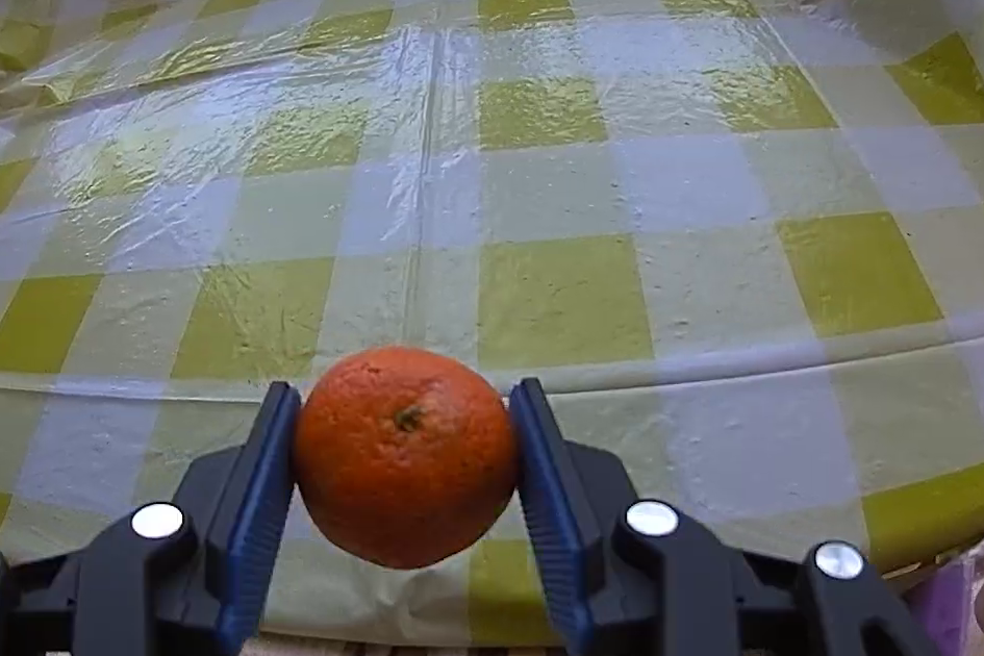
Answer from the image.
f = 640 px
Input: Wider than 1 in? I mean the orange-coloured fruit at 407,465. Yes or no?
Output: Yes
Input: Please report the distance between the lens and the orange-coloured fruit at 407,465. (Unit: inches) Leave out the unit.
Output: 3.9
